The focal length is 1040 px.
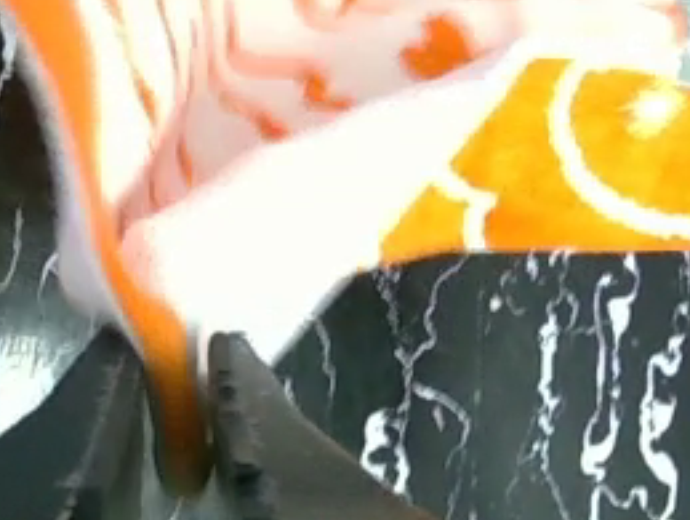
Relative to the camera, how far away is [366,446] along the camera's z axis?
50.4 centimetres

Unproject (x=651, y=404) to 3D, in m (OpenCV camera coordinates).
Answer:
(0.161, 0.077, 0.589)

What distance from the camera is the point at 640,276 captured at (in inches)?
23.10

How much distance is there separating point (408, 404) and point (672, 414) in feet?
0.548

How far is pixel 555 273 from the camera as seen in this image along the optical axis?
0.559m

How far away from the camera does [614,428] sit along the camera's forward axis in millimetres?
576

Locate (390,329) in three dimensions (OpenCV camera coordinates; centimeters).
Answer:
(2.0, 3.3, 51.0)

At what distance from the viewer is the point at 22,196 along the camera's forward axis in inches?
16.67

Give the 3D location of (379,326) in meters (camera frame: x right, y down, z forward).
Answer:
(0.015, 0.032, 0.508)

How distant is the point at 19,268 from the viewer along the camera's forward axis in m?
0.423

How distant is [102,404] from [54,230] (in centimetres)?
34.0

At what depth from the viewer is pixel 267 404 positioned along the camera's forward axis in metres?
0.110

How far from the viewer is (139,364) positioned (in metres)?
0.130

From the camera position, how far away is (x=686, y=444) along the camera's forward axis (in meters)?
0.601
